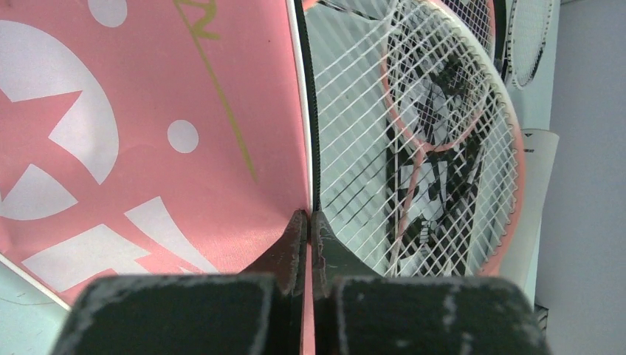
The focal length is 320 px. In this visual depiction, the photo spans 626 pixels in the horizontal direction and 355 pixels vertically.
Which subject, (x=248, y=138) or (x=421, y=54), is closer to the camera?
(x=248, y=138)

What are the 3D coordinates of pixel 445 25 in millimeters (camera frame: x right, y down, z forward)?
(166, -195, 402)

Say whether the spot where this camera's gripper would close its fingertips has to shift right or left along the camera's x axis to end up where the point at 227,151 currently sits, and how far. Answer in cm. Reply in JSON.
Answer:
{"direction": "left", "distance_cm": 4.7}

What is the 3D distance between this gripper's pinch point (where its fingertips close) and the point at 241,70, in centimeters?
8.1

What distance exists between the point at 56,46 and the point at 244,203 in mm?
138

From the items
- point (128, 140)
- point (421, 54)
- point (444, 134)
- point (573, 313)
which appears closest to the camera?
point (128, 140)

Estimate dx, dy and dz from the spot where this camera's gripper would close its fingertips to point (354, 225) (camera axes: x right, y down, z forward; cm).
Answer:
(4.8, 3.7, 21.9)

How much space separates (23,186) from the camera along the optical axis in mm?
178

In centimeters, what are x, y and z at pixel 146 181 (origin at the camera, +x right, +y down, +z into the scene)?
(-10.4, 0.2, 19.5)

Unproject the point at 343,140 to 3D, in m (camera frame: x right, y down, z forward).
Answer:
(0.031, -0.041, 0.346)

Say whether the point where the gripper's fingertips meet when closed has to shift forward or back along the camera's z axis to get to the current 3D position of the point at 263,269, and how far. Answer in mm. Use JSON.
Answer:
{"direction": "back", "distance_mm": 69}

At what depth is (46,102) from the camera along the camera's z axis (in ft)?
0.58

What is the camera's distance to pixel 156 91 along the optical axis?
0.595ft

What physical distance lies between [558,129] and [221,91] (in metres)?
0.83

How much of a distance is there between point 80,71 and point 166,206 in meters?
0.09

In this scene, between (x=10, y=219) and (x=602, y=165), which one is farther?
(x=602, y=165)

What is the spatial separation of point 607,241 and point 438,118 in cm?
57.1

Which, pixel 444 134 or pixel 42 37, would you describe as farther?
pixel 444 134

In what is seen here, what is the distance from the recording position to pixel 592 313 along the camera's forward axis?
710 millimetres

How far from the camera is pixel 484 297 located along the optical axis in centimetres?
3.2

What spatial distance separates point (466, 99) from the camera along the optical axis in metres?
0.46

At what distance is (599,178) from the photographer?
0.68 m

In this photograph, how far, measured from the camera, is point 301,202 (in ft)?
0.47

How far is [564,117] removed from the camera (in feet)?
2.34

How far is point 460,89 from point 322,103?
24.0 centimetres

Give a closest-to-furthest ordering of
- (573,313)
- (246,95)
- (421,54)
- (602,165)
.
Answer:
(246,95) < (421,54) < (602,165) < (573,313)

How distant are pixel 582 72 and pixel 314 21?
693 mm
